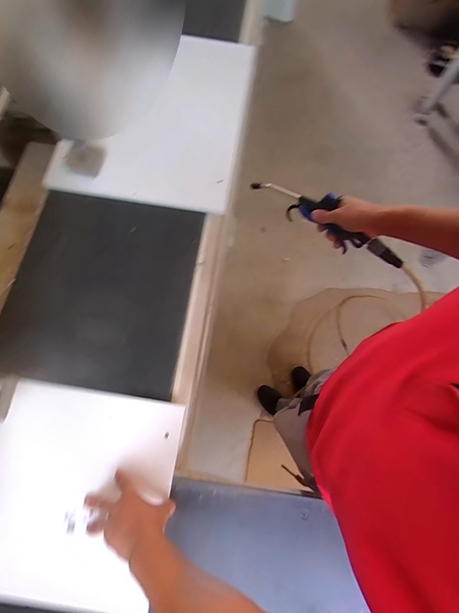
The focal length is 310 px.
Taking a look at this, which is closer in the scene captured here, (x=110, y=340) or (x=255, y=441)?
(x=110, y=340)

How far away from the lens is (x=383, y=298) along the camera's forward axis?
1649 millimetres

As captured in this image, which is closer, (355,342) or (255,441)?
(255,441)

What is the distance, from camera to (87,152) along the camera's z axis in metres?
0.75

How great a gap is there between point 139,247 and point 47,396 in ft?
1.20

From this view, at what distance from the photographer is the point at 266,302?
1.79 metres

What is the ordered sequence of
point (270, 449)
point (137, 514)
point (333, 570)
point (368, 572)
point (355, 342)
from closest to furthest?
point (368, 572), point (137, 514), point (333, 570), point (270, 449), point (355, 342)

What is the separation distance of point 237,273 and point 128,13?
1102 millimetres

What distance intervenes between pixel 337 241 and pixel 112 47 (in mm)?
1061

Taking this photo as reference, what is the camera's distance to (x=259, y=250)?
1697 millimetres

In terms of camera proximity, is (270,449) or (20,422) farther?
(270,449)

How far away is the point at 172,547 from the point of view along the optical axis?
0.41 metres

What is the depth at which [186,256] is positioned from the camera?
0.74 m

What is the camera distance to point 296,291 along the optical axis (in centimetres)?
181.7

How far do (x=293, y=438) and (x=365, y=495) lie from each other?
1.335 feet

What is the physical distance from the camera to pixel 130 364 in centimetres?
65.3

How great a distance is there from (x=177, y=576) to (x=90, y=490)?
27.3 centimetres

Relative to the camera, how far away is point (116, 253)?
2.335 ft

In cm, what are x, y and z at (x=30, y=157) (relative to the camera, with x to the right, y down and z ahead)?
(-71.9, -53.9, 111.8)

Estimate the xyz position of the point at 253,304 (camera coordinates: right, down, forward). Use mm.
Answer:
(138, -13, 1771)

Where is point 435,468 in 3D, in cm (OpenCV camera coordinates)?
(15.2, 11.9, 22.8)

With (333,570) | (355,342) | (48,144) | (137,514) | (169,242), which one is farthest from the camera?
(355,342)

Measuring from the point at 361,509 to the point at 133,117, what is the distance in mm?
1413
